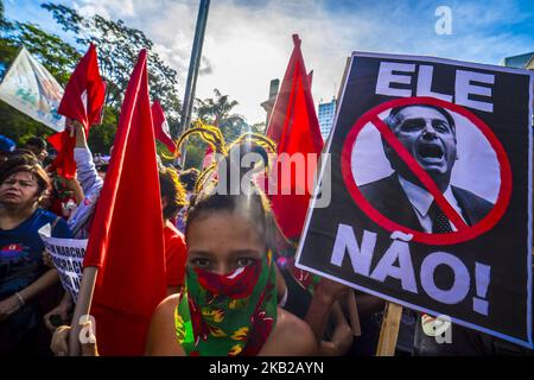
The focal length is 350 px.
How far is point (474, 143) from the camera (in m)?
0.882
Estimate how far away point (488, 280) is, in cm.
78.4
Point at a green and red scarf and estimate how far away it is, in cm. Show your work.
Position in the image: (228, 310)
Endpoints: (178, 341), (274, 280)
Apparent span = √((274 − 178)² + (341 − 280)²) = 114 px
Real span ≈ 25.6 cm
Distance from the camera = focal length × real span / apparent span = 350 × 25.6 / 114 = 78.6 cm
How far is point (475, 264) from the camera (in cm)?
80.1
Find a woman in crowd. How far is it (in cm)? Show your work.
Position in the image: (226, 285)
Endpoints: (211, 354), (266, 154)
Apparent span = √((266 − 211)² + (354 − 154)²) = 207 px
Real span ≈ 46.8 cm
Distance from the camera = focal length × real span / apparent span = 350 × 46.8 / 207 = 79.1 cm
